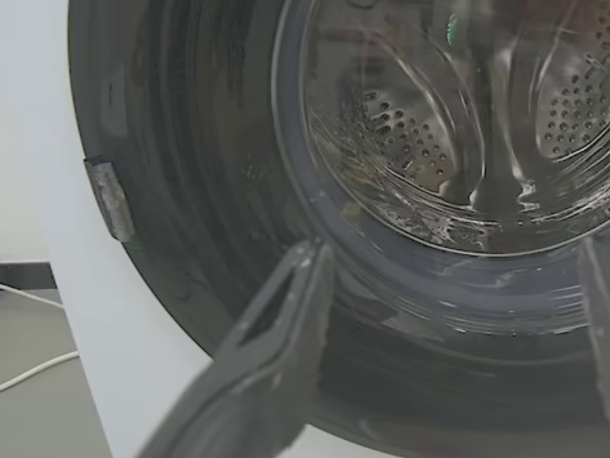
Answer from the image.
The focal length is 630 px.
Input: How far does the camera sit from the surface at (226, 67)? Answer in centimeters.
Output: Somewhere near 36.6 centimeters.
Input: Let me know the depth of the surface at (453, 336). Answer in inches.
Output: It's roughly 16.5 inches from the lens.
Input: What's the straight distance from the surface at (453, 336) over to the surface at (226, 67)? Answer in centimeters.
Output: I'd say 21.9 centimeters.
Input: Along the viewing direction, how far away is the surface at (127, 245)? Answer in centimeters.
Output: Close to 40.0 centimeters.
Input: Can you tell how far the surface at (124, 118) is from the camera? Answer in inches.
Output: Close to 14.4 inches.
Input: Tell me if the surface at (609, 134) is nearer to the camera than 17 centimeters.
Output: Nope
